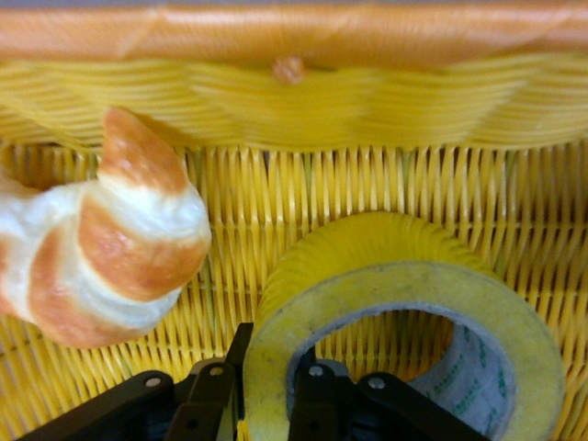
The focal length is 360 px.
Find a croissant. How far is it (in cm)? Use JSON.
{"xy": [101, 253], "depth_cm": 11.3}
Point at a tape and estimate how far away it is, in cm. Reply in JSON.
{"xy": [372, 264], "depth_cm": 11.1}
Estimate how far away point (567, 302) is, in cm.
16.3
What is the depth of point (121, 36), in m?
0.08
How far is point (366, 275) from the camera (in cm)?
11.0
